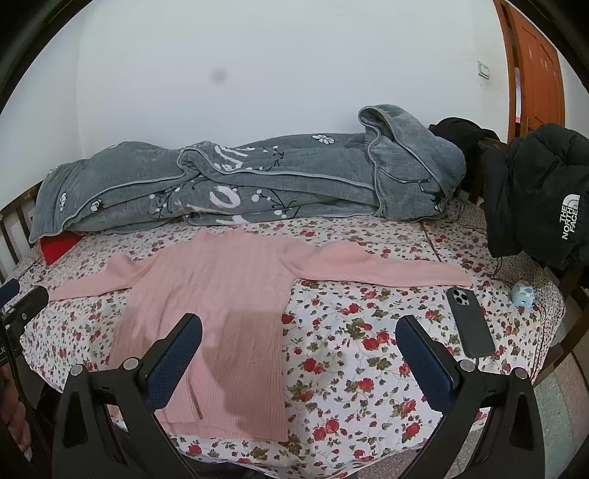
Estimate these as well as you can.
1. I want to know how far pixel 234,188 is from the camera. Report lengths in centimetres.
63.8 cm.
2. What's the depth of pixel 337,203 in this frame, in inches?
26.1 in.
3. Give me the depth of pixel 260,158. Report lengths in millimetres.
712 mm.
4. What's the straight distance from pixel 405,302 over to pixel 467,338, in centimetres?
13.3 cm.
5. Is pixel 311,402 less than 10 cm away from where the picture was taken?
No.
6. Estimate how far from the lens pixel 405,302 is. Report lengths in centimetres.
35.6 cm.
